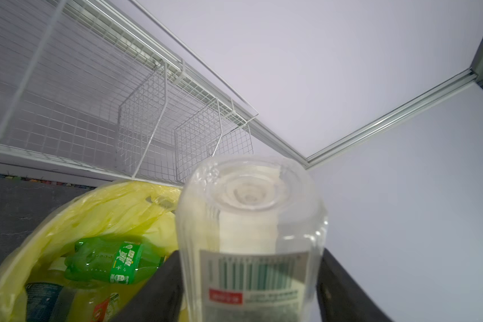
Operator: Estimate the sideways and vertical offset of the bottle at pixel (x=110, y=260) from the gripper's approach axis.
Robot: left 0.217 m, down 0.198 m
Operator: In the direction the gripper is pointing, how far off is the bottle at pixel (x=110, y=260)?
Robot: roughly 0.146 m
